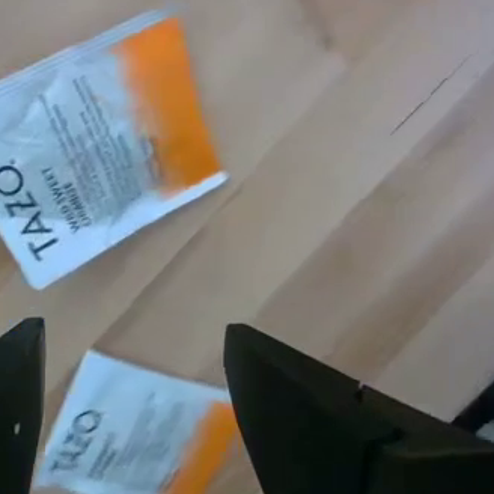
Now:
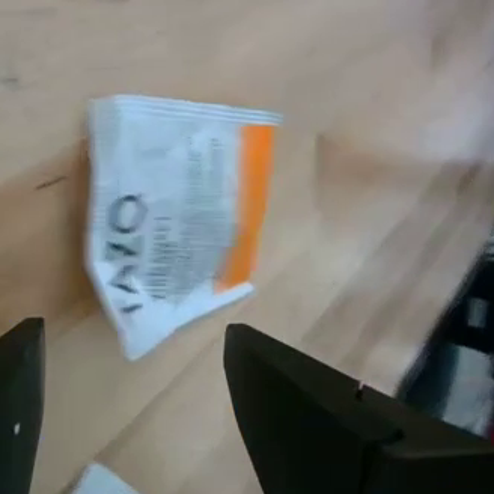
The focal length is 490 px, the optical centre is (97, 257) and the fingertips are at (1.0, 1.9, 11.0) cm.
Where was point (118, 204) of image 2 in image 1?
out of view
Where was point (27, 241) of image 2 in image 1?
out of view
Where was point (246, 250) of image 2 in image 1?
[194, 148]
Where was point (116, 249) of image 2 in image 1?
[14, 206]
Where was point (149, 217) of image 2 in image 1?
[31, 174]
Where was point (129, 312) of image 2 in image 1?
[42, 250]
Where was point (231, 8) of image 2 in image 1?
out of view
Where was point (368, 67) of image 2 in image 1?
out of view
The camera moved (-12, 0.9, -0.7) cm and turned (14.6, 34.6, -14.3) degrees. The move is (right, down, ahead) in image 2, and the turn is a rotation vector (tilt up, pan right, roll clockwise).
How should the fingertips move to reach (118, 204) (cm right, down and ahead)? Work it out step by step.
Match in image 1: out of view, so can't triangulate
Estimated depth: about 13.3 cm
Right of the camera = (x - centre x) * depth / focal length = (118 - 97) * 13.3 / 490 = 0.6 cm
Down from the camera = (y - centre y) * depth / focal length = (204 - 257) * 13.3 / 490 = -1.4 cm
Offset = (right, down, depth) - fingertips = (0.6, -1.4, 13.3) - (1.0, 1.9, 11.0) = (-0.4, -3.3, 2.3) cm
Is that point where the fingertips would close? no
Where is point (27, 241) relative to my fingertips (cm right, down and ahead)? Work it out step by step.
Match in image 1: out of view, so can't triangulate
Estimated depth: about 12.0 cm
Right of the camera = (x - centre x) * depth / focal length = (27 - 97) * 12.0 / 490 = -1.7 cm
Down from the camera = (y - centre y) * depth / focal length = (241 - 257) * 12.0 / 490 = -0.4 cm
Offset = (right, down, depth) - fingertips = (-1.7, -0.4, 12.0) - (1.0, 1.9, 11.0) = (-2.7, -2.3, 1.0) cm
Is that point where the fingertips would close? no
